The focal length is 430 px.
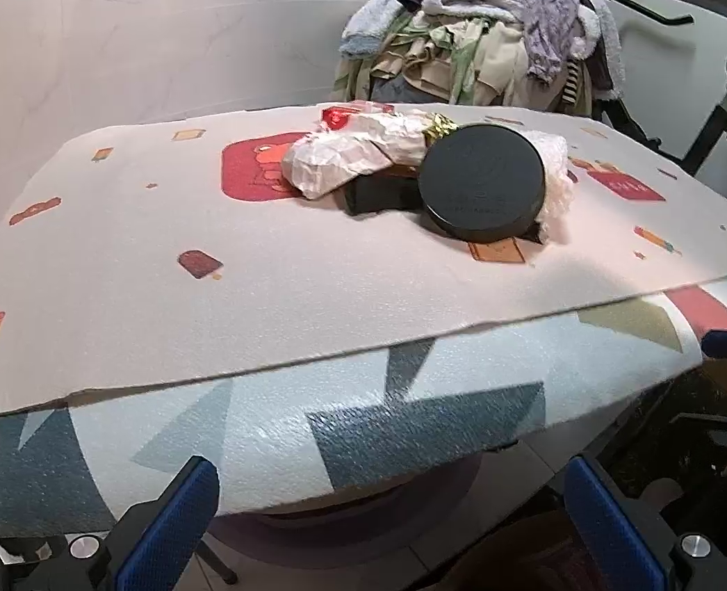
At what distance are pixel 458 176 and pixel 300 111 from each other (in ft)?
1.22

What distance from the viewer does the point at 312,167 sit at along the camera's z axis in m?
0.33

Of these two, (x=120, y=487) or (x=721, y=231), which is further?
(x=721, y=231)

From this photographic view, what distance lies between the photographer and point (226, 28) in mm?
988

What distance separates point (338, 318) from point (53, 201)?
34.3 centimetres

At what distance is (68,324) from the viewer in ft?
0.71

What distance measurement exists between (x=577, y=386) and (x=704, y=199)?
0.50 meters

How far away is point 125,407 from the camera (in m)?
0.18

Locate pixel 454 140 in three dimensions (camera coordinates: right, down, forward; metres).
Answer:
(0.067, -0.117, 0.302)

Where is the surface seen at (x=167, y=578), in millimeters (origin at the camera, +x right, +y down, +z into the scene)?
(-45, 61, 72)

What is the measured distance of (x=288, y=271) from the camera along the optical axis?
0.26m

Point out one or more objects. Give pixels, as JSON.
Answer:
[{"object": "gold wrapper", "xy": [438, 126]}]

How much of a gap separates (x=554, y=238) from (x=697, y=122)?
4.644 ft

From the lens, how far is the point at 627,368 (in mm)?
220

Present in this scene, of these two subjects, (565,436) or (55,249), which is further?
(565,436)

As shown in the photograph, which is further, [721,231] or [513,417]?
[721,231]

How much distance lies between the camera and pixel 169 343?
211mm

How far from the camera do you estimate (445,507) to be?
1.600 feet
